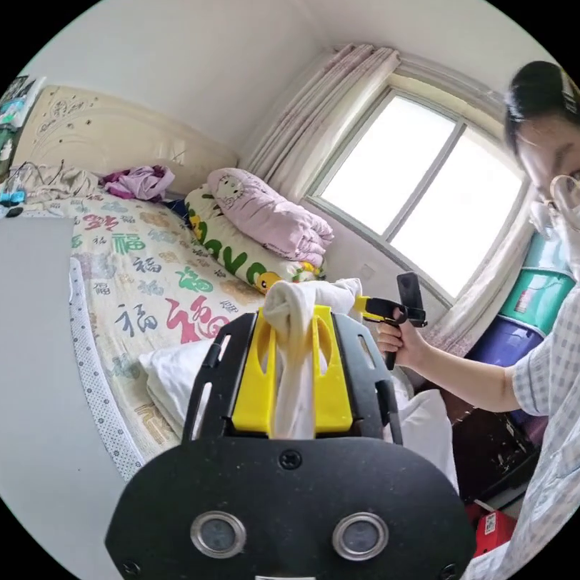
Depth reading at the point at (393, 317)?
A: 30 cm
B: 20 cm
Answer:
A
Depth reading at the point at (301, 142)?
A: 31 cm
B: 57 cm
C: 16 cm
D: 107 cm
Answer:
D
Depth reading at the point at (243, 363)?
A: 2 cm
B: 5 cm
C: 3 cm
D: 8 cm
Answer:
D
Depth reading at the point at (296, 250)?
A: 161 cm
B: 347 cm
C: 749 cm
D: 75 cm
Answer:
D
